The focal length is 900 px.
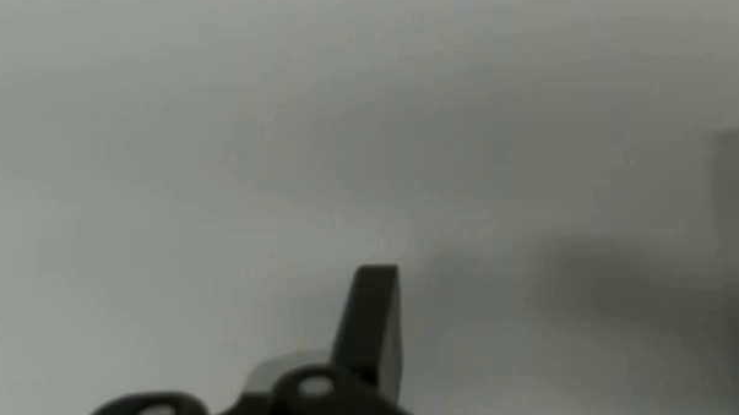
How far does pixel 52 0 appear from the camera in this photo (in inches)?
8.28

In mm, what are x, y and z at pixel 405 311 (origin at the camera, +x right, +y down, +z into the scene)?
(9, 26, 222)

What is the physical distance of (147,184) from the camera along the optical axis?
221 millimetres

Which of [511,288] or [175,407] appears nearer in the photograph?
[175,407]

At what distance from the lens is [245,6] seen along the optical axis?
20.4 centimetres

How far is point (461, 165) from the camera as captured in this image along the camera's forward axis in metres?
0.208

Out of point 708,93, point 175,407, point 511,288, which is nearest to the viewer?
point 175,407

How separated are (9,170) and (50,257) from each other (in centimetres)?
2.3

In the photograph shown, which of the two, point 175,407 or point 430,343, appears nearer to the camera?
point 175,407

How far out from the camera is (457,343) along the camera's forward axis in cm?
22.2

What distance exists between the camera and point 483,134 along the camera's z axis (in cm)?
20.5

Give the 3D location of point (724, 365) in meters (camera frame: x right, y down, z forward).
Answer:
(0.087, 0.039, 0.213)

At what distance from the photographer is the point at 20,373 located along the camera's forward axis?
0.800ft

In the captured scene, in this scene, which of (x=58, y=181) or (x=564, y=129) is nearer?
(x=564, y=129)

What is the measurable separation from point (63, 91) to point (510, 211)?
0.107m

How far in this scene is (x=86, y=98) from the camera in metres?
0.217

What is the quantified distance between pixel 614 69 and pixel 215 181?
97mm

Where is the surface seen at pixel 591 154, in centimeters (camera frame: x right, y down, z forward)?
(5.1, -1.2, 20.2)

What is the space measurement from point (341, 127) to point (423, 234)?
0.032 metres

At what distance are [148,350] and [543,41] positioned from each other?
12.5cm

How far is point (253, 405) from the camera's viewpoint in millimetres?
123

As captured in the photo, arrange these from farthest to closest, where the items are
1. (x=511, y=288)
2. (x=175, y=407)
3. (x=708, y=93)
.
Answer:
1. (x=511, y=288)
2. (x=708, y=93)
3. (x=175, y=407)
